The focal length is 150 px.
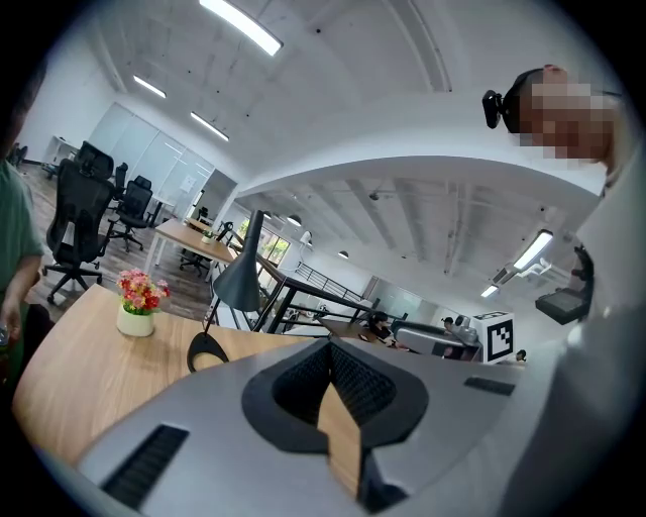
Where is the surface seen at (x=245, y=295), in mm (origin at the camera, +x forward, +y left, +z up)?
(363, 205, -93)

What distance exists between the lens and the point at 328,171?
1.51 meters

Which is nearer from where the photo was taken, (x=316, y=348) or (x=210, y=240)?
(x=316, y=348)

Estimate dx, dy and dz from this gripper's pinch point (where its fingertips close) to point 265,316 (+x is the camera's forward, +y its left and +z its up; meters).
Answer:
(1.095, 0.510, -0.432)

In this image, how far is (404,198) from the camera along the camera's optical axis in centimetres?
291.6

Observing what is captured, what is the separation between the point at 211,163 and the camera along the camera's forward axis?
3479 mm

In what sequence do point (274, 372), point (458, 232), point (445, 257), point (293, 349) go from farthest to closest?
1. point (445, 257)
2. point (458, 232)
3. point (293, 349)
4. point (274, 372)

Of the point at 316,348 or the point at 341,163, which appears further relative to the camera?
the point at 341,163

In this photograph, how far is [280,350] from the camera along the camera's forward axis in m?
0.09

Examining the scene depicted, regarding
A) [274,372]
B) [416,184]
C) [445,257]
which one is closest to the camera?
[274,372]

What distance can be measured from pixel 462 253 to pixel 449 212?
1655 mm

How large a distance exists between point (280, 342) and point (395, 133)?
6.220 feet

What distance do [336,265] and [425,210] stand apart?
418.6 cm

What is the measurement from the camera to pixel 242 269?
383mm

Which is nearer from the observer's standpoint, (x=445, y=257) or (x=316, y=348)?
(x=316, y=348)

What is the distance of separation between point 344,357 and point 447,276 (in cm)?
647.4

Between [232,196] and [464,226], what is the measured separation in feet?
20.58

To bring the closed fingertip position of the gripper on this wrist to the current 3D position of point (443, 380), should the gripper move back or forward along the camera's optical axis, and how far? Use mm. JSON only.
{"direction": "back", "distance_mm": 64}

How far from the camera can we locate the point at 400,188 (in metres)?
2.70

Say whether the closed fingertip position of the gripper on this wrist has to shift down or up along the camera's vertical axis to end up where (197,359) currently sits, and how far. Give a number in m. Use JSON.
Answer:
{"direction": "down", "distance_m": 0.269}

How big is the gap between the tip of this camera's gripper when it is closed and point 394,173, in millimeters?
1329

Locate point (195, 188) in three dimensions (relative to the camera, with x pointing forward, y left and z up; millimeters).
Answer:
(3465, 3849, 2126)

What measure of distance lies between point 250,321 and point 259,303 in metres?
1.21

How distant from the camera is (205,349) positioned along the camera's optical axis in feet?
1.31

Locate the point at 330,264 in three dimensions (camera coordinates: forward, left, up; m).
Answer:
(6.504, -0.242, -0.188)

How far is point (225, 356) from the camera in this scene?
43.2 centimetres

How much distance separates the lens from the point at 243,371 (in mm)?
60
